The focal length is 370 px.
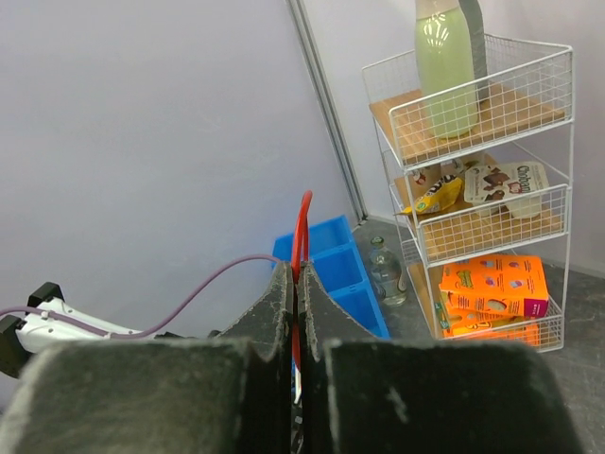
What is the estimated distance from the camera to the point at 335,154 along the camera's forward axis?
1.111 meters

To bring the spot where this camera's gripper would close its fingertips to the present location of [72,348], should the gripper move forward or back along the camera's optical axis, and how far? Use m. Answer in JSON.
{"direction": "back", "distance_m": 0.115}

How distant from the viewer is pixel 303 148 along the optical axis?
1.037 m

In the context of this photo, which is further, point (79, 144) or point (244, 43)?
point (244, 43)

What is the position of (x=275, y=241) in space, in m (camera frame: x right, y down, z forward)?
(-0.070, 0.039, 1.021)

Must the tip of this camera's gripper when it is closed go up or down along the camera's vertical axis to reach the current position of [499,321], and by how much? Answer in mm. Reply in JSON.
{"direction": "down", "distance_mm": 139}

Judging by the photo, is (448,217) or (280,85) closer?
(448,217)

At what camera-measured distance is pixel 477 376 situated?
3.2cm

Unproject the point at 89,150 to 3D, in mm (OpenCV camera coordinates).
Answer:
(-421, -152, 728)

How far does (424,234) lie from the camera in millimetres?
577

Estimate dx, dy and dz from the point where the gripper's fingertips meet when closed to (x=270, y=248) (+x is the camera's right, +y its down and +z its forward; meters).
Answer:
(-0.082, 0.040, 0.891)

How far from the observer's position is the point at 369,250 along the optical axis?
3.372ft

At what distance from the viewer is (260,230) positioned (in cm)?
100.9

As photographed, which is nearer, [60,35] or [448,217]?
[448,217]

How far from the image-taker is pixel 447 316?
647mm

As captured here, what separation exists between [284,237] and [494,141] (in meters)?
0.656

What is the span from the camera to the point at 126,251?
2.661 feet

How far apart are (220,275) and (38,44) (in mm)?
606

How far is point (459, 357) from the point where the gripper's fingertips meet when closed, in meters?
0.117

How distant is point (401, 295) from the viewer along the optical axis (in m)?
0.807

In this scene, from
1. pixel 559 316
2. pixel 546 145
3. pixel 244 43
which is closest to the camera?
pixel 559 316

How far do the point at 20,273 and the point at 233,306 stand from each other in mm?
483

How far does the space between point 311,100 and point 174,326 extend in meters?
0.696

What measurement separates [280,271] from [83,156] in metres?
0.744

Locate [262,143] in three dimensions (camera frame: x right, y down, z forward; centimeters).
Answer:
(-10.0, -21.8, 95.6)

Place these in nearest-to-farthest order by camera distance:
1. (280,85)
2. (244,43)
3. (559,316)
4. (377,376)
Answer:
(377,376)
(559,316)
(244,43)
(280,85)

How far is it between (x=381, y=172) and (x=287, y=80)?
358mm
